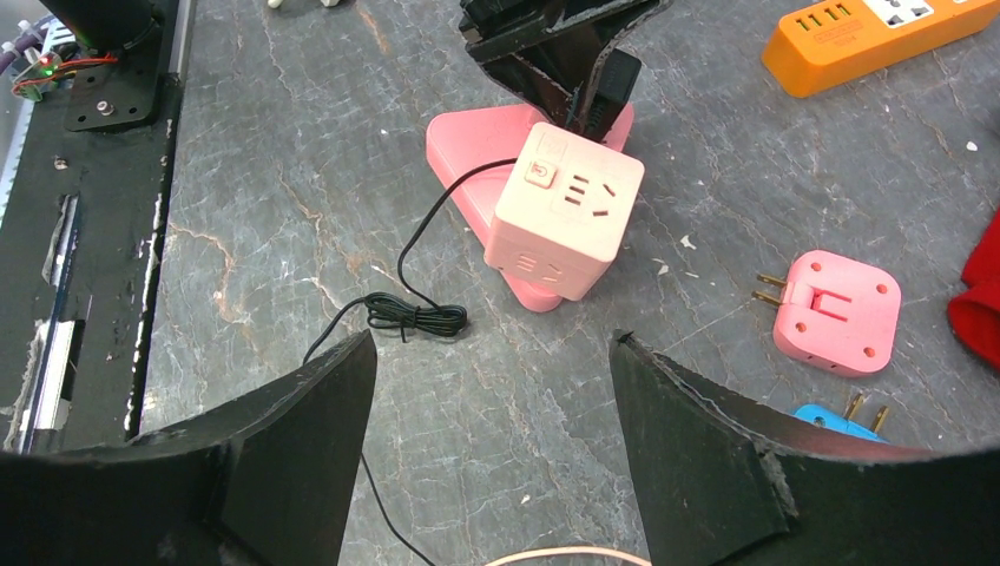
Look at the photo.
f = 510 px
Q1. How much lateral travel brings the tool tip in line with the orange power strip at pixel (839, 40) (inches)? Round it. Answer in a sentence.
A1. I need to move sideways to line up with the orange power strip at pixel (839, 40), and the move is 9 inches to the right.

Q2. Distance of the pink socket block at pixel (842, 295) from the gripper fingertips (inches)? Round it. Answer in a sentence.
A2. The separation between the fingertips and the pink socket block at pixel (842, 295) measures 9 inches.

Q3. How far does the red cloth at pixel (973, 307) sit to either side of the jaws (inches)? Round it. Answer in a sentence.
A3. The sideways correction needed to align the end effector with the red cloth at pixel (973, 307) is 10 inches to the right.

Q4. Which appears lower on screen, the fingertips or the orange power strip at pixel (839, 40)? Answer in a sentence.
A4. In the image, the fingertips appear lower than the orange power strip at pixel (839, 40).

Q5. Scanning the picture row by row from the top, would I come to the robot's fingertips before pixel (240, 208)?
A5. No.

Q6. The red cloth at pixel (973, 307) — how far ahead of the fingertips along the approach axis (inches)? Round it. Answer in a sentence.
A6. The along-axis distance from the fingertips to the red cloth at pixel (973, 307) works out to 3 inches.

